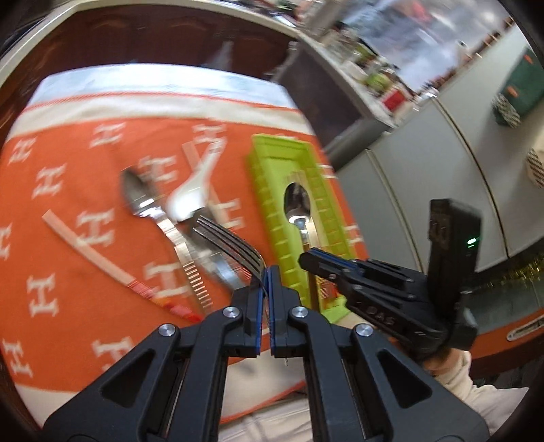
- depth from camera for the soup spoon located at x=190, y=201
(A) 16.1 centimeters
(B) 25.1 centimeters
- B
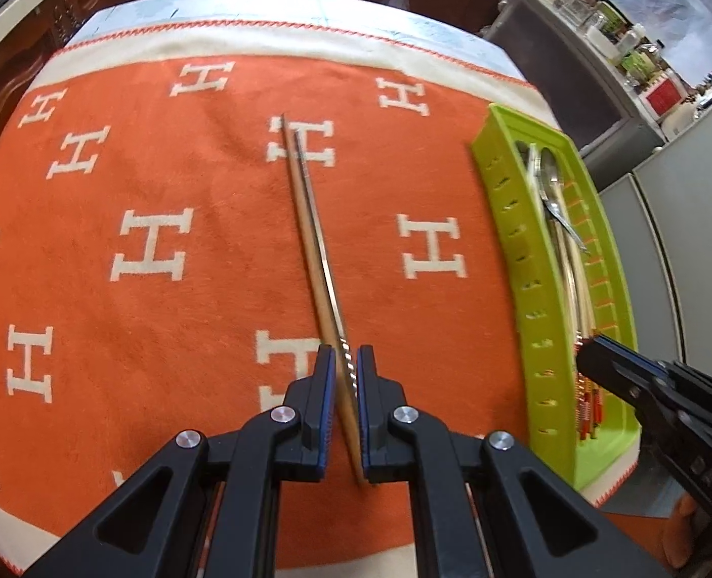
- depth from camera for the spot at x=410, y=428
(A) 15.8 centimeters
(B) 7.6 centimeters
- B
